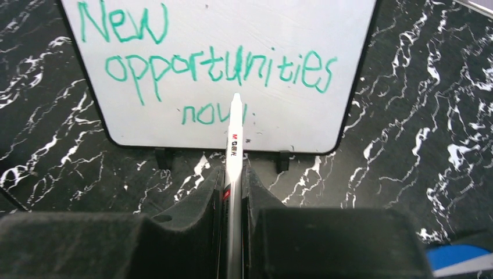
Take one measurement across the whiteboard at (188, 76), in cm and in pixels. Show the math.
Actual size ≈ 28.7 cm
Endpoints: (88, 76), (354, 76)
Size in pixels = 354 - 88 = 266 px
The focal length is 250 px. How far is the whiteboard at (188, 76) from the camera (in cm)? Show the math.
Depth = focal length · actual size / size in pixels = 250 · 28.7 / 266 = 27.0 cm
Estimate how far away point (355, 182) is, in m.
0.346
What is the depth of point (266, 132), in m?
0.312
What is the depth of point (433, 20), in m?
0.446
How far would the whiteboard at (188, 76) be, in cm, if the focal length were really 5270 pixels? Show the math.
Depth = focal length · actual size / size in pixels = 5270 · 28.7 / 266 = 568.6 cm
